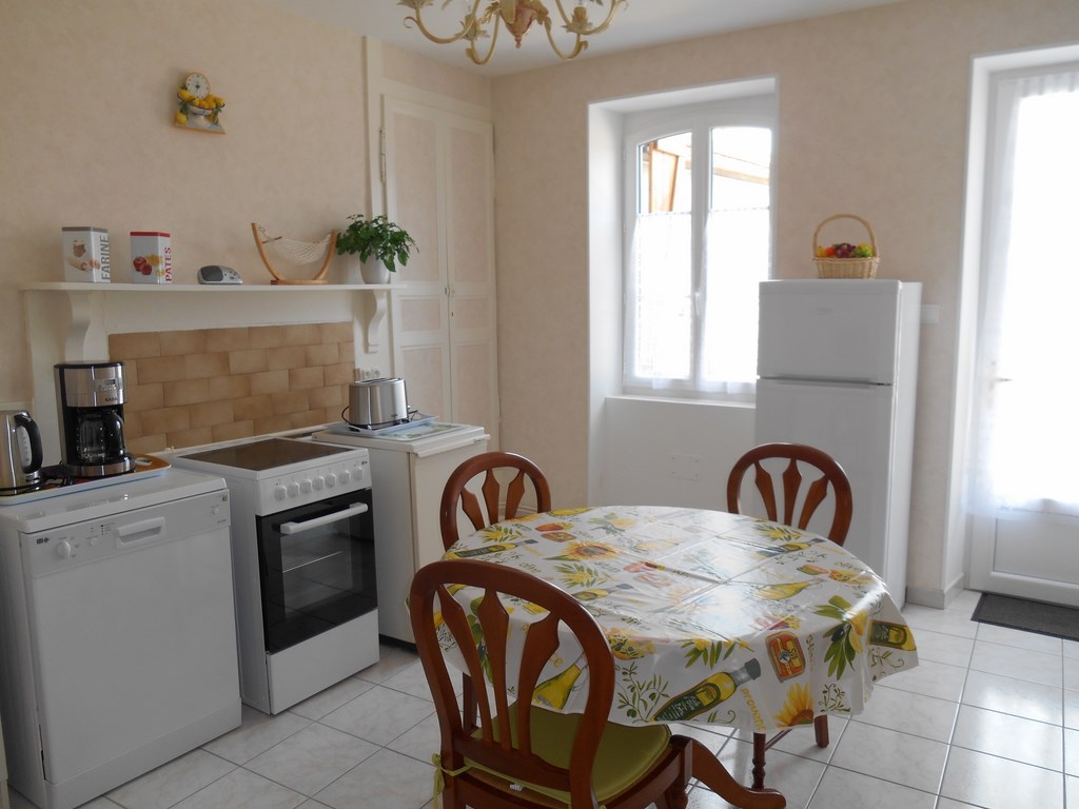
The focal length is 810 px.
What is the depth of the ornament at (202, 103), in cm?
312.7
